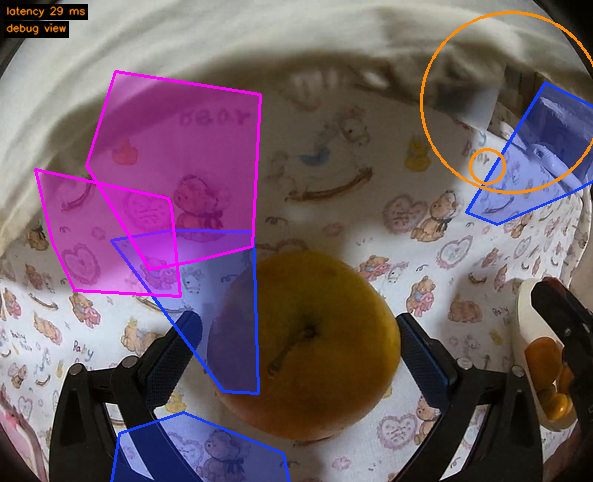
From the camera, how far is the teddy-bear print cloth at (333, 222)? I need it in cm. 11.1
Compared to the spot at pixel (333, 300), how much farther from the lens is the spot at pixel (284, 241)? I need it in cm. 2.9
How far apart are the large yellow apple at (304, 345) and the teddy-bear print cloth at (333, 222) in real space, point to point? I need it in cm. 6.1
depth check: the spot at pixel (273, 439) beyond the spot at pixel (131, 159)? yes
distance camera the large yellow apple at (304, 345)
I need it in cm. 7.6
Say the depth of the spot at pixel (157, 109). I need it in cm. 6.5
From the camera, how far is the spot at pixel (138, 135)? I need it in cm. 6.9
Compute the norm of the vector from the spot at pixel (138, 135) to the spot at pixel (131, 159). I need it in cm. 1.2
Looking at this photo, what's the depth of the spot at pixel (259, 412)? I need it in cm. 6.6
